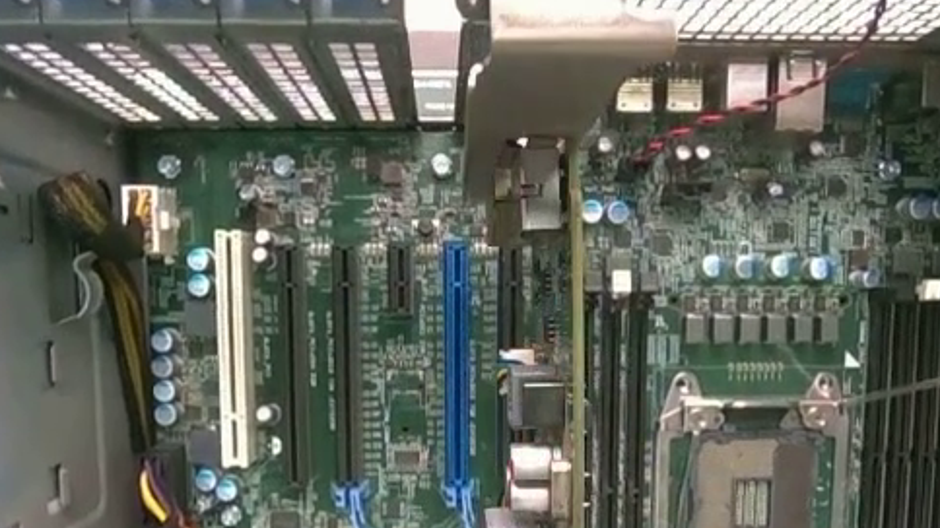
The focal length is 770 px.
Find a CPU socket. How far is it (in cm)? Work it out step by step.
Position in the image: (758, 507)
Edges: (653, 499), (845, 499)
Size in the image = 845 − 653 = 192 px
Actual size ≈ 7.7 cm
Depth = focal length × actual size / size in the image = 770 × 7.7 / 192 = 30.9 cm
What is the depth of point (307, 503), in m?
0.293
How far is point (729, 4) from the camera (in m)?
0.217
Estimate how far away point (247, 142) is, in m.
0.280
